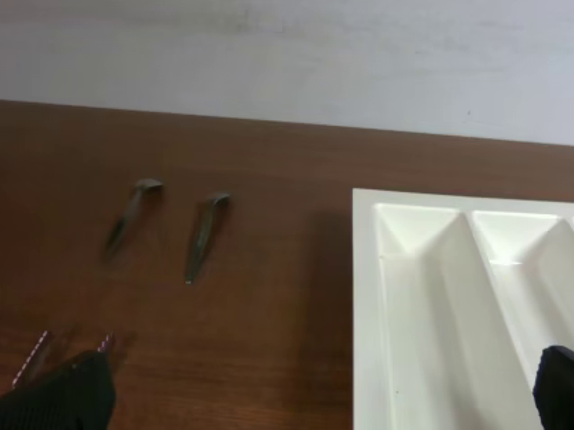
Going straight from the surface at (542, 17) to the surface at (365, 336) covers 471 mm.
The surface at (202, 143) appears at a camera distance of 563 mm.
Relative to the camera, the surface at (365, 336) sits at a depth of 244 mm.
